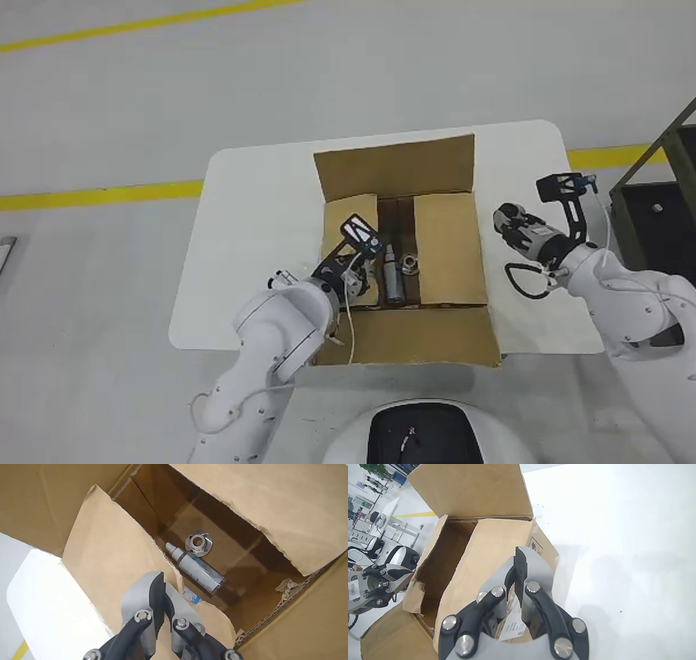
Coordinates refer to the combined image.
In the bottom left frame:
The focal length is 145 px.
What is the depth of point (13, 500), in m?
0.139
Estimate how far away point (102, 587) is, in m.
0.173
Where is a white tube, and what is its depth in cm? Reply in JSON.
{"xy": [195, 567], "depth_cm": 27.1}
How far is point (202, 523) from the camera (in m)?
0.304
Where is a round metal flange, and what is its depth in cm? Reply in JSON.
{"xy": [199, 543], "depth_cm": 30.2}
